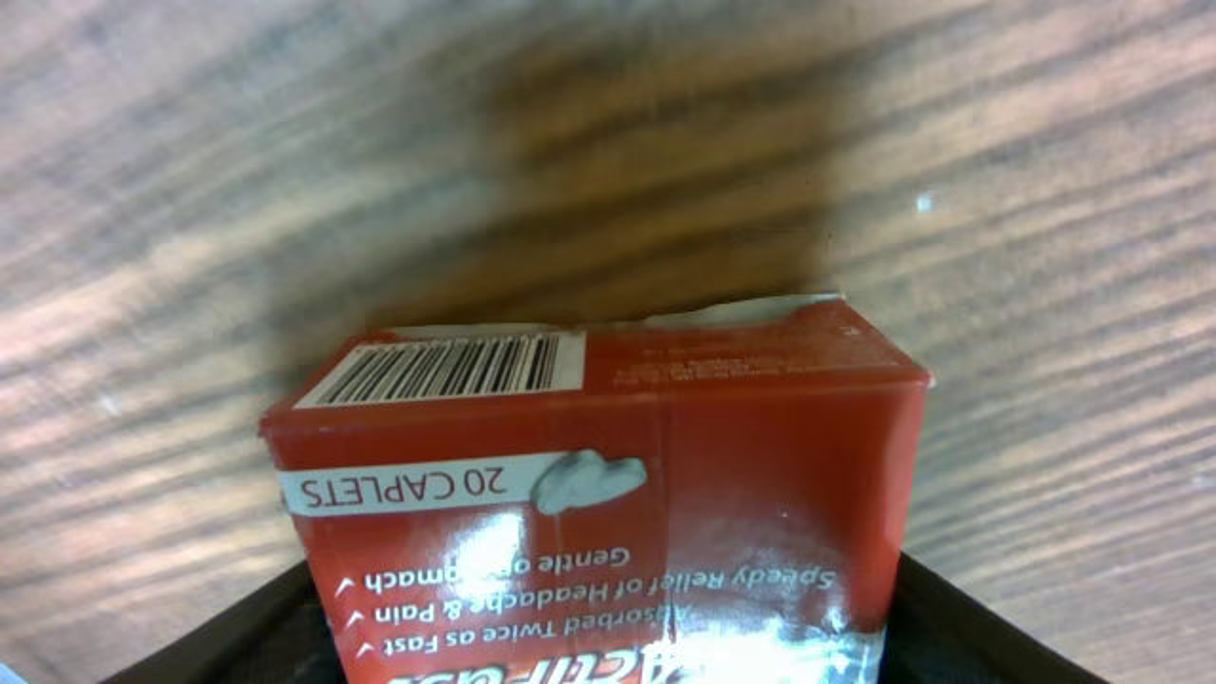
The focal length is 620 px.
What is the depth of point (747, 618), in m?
0.07
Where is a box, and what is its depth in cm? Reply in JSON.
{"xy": [597, 502], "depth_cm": 6.6}
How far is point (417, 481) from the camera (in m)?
0.06
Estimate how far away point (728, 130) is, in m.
0.08
